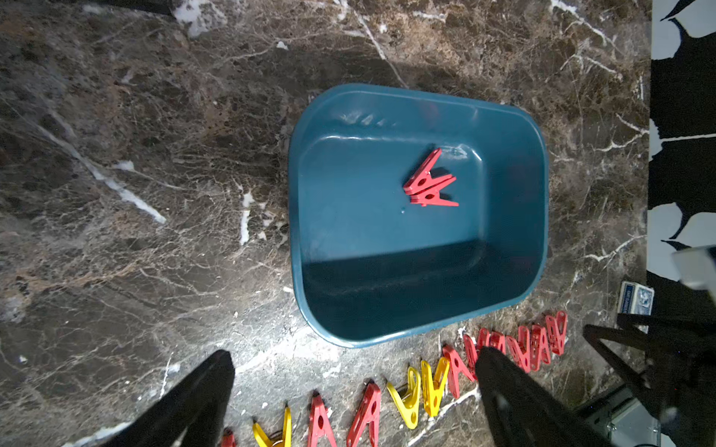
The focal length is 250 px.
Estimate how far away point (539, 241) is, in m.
0.24
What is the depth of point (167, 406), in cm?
6.7
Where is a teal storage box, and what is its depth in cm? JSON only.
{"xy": [349, 240], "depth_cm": 23.1}
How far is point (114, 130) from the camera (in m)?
0.17
